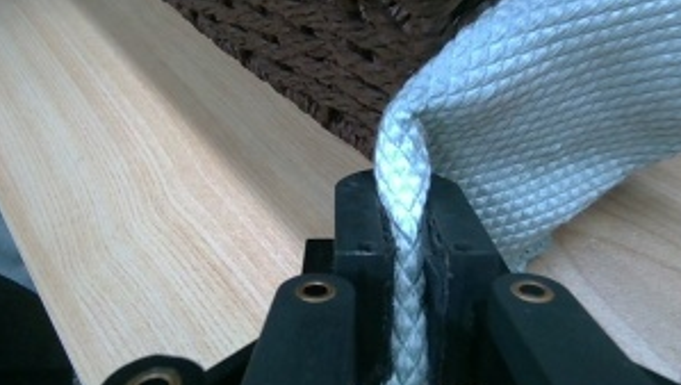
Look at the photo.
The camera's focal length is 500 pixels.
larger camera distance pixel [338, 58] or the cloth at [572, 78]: Pixel [338, 58].
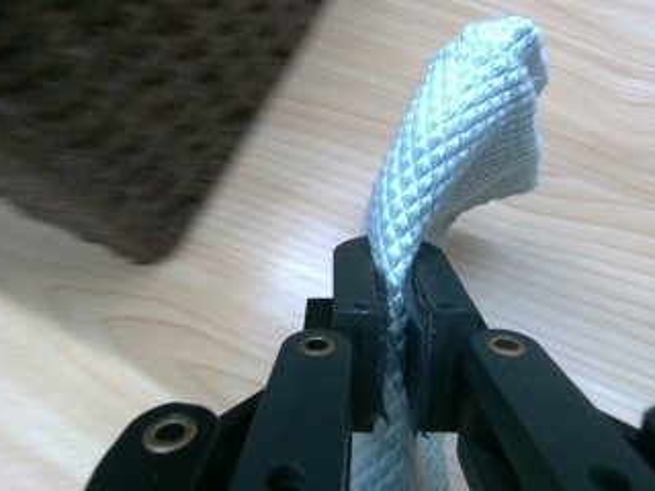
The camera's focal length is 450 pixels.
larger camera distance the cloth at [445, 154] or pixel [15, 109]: Pixel [15, 109].
